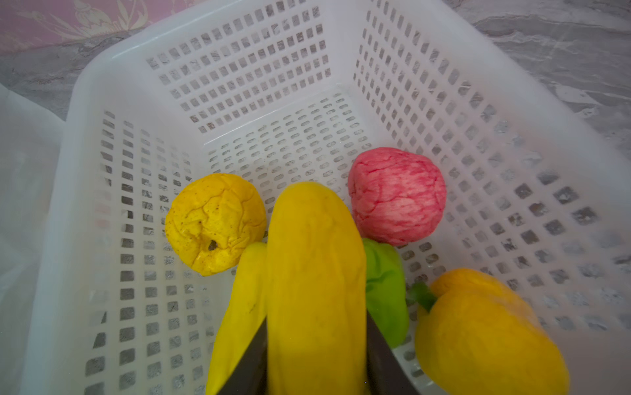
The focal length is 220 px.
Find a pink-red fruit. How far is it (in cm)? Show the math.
Position in the image: (396, 194)
Endpoints: (348, 185), (444, 209)
Size in pixels = √((444 - 348)² + (209 - 185)²) = 99 px
Physical size ≈ 6.3 cm
Distance = focal length × physical size / size in pixels = 220 × 6.3 / 99 = 14.0 cm
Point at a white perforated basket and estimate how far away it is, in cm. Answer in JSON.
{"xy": [239, 68], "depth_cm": 22.6}
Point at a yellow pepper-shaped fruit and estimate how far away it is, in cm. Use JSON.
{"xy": [478, 324], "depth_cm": 10.8}
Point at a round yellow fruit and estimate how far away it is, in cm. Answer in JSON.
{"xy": [214, 222], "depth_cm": 15.4}
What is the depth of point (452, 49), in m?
0.130
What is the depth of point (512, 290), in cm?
12.9
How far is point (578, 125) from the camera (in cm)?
9.8
